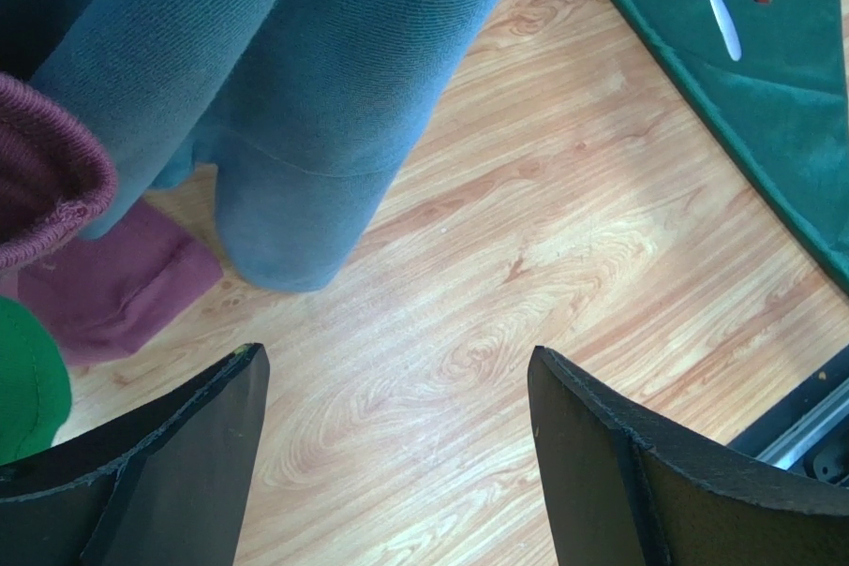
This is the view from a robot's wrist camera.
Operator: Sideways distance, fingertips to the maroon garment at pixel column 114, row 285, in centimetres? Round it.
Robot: 16 cm left, more or less.
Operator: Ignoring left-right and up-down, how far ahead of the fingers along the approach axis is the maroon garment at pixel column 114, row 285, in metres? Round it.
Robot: 0.13 m ahead.
